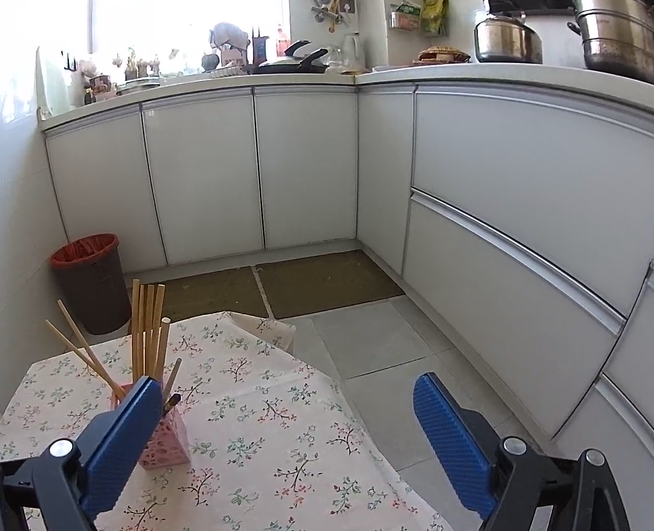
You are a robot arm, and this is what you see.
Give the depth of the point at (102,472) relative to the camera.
Around 5.7 cm.
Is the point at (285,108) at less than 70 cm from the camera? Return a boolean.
False
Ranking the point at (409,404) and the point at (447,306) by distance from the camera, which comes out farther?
The point at (447,306).
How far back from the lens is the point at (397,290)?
Around 121.6 cm.
